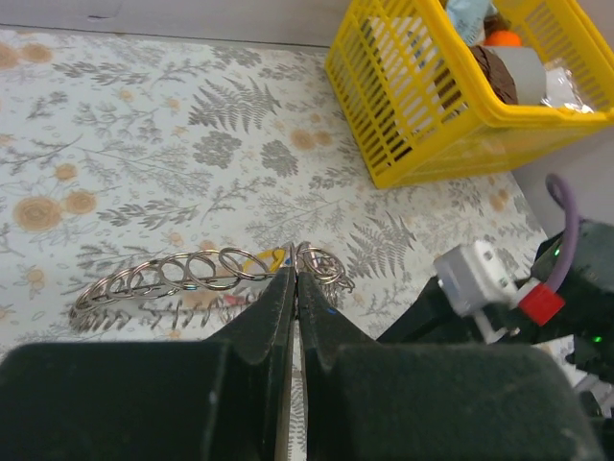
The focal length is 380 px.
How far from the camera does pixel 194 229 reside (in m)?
0.447

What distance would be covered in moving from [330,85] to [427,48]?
9.52 inches

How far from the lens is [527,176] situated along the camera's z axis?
2.709 feet

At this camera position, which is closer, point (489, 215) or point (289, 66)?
point (289, 66)

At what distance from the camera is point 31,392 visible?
1.21 inches

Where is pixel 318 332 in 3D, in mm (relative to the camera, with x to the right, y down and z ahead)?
(4, 22, 85)

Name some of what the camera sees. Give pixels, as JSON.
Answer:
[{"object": "keyring", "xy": [193, 274]}]

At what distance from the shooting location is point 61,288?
0.363 metres

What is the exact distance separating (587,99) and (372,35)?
0.435 meters

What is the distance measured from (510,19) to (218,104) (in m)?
0.624

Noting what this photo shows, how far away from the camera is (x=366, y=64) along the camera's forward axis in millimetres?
555

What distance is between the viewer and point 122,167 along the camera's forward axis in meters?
0.437

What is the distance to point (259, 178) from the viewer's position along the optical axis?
0.516 metres

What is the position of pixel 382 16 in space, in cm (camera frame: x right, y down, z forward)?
(11.2, -29.4, 50.5)

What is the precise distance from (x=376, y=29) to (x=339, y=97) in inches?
5.33

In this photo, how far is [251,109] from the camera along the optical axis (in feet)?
1.831

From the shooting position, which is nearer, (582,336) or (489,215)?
(582,336)
